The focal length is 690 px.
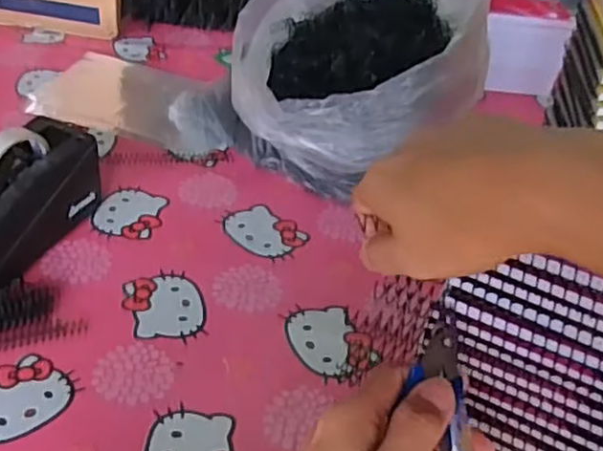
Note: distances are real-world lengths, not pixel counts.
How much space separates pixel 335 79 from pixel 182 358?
35.7 cm

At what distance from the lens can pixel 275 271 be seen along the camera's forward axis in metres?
0.700

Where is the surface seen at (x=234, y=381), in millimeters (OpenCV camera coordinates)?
(-58, 133, 589)

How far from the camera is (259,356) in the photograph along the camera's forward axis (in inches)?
24.14

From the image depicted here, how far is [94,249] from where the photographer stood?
27.29 inches

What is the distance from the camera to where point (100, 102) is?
3.420 feet

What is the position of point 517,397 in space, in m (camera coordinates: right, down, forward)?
(0.115, 0.093, 0.381)

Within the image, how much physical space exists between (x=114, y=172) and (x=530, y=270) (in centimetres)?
57.8

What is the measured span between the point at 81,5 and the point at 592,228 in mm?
960

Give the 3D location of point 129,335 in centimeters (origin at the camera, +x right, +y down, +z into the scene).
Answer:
(-15.4, 9.9, 61.2)

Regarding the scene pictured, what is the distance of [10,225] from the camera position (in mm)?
619

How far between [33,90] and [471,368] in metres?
0.767

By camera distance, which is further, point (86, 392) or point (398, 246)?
point (86, 392)

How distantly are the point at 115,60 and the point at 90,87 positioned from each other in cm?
7.1

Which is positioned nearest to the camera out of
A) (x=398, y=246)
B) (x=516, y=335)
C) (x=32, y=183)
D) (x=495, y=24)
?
(x=398, y=246)

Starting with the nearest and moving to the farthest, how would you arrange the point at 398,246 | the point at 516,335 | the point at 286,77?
the point at 398,246 → the point at 516,335 → the point at 286,77

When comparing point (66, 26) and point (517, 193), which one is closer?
point (517, 193)

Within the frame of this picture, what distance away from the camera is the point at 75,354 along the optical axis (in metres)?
0.589

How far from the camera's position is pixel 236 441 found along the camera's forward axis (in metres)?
0.545

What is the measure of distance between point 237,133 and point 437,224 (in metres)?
0.578

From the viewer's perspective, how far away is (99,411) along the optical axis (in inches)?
21.73

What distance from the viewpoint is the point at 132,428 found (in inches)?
21.41

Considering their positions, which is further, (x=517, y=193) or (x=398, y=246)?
(x=398, y=246)
